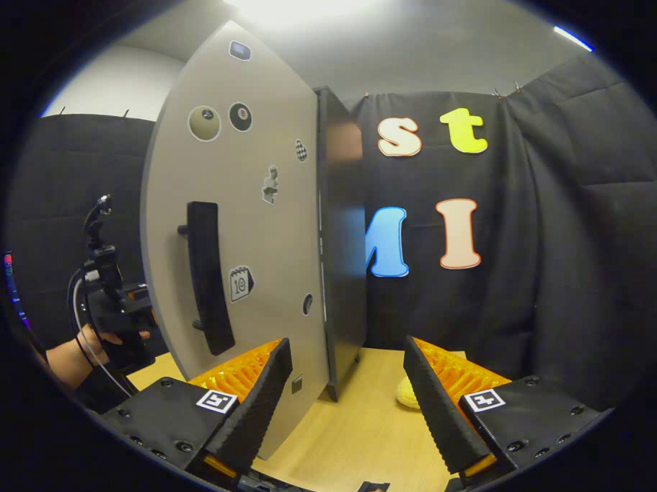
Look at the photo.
Q1. Please identify which of pixel (345, 159) and pixel (464, 397) is nearest the camera.
A1. pixel (464, 397)

Q2. Depth to pixel (226, 122), please. [metres]
A2. 0.200

Q3. Which is nearer in depth, pixel (415, 325) or pixel (503, 279)?
A3. pixel (503, 279)

